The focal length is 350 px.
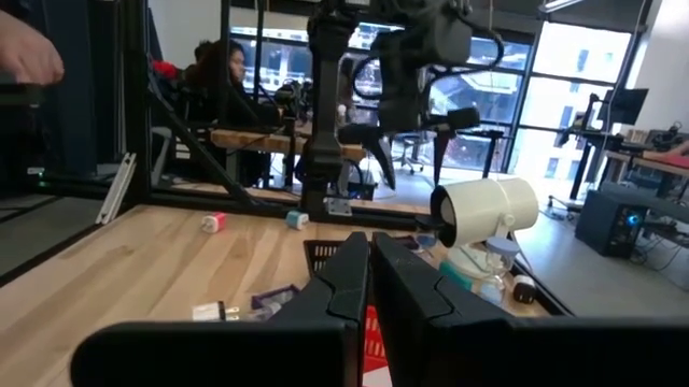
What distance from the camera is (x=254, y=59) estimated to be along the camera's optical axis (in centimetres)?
345.2

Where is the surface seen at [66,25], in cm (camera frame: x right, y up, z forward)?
(-219.3, 131.2, 275.7)

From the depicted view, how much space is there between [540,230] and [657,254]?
0.860 meters

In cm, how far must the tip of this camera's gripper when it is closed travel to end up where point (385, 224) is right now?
65.6

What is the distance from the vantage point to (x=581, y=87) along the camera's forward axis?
3916 millimetres

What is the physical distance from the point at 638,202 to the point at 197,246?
3.375 meters

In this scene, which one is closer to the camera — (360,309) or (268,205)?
(360,309)

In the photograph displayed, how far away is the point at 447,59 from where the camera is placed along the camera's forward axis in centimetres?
39.2

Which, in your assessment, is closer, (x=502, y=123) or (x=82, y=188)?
(x=82, y=188)

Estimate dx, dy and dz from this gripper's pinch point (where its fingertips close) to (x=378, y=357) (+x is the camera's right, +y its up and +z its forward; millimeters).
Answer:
(27, -157, 257)

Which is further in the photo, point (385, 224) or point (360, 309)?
point (385, 224)

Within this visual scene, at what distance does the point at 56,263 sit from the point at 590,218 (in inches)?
142.23

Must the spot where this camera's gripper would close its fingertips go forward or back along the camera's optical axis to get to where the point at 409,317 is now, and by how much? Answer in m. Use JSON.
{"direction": "back", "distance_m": 0.042}

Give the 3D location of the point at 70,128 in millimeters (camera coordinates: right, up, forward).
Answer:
(-2238, 510, 2858)

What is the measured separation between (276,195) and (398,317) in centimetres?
78.1

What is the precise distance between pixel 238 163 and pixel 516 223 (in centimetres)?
143.9

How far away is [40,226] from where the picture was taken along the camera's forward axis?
0.581m

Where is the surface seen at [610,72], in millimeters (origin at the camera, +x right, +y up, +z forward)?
(2983, 1311, 3856)

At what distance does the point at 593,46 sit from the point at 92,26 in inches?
199.02

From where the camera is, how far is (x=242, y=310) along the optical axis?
43.6 centimetres

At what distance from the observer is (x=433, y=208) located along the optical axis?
2.079 ft

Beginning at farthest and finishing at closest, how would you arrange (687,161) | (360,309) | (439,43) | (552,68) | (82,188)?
(552,68)
(687,161)
(82,188)
(439,43)
(360,309)

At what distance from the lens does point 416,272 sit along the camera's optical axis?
0.250 feet

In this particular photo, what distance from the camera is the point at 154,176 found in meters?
0.749

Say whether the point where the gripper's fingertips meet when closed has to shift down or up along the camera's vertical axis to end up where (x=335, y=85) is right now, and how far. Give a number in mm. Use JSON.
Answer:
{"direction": "up", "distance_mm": 222}

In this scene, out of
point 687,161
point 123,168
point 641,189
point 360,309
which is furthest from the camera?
point 641,189

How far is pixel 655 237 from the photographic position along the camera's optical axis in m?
2.953
